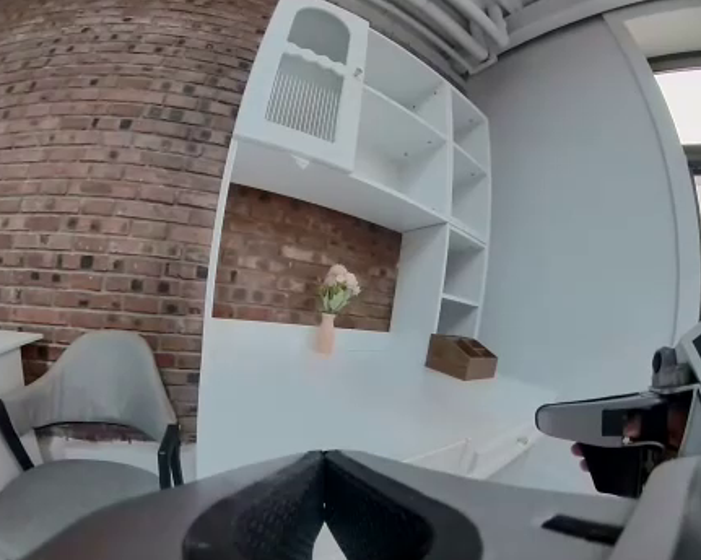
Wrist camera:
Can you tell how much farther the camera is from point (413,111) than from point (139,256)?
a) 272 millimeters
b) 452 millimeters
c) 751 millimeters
b)
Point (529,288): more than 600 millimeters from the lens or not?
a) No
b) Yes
b)
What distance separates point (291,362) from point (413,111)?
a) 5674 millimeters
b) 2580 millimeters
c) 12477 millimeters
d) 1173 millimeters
d)
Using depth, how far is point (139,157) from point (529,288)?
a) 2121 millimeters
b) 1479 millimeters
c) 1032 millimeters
b)
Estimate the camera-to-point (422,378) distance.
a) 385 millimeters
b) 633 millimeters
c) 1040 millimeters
b)
